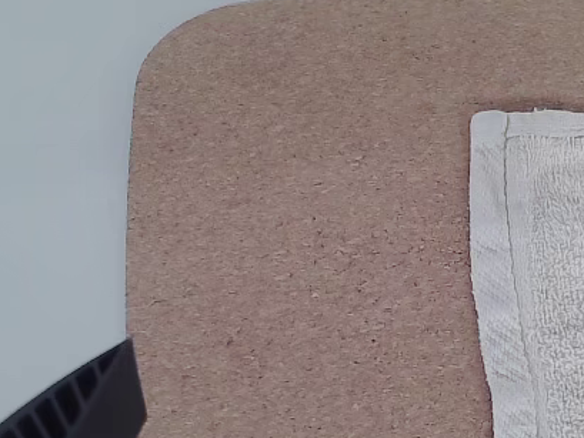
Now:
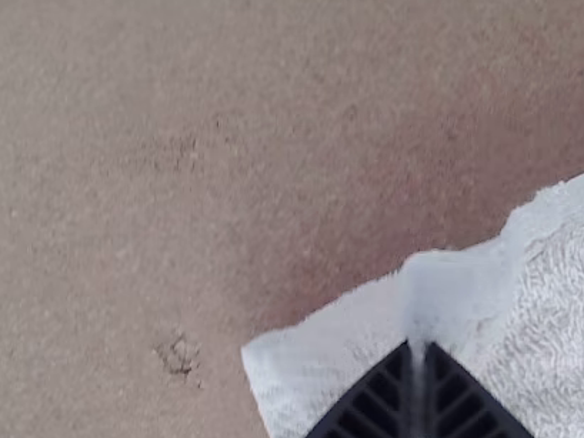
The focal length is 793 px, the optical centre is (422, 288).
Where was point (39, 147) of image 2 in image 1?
[344, 230]
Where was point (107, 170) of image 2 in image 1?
[427, 262]
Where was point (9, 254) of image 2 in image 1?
[308, 339]
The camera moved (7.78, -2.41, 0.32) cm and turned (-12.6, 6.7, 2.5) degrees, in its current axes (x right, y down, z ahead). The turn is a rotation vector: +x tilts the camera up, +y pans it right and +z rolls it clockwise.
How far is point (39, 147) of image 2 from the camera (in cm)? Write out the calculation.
Match in image 1: (344, 230)
Lens distortion: too large to triangulate
Estimated depth ~ 24.6 cm
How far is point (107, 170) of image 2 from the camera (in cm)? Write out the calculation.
Match in image 1: (427, 262)
Lens distortion: too large to triangulate
Estimated depth ~ 24.9 cm
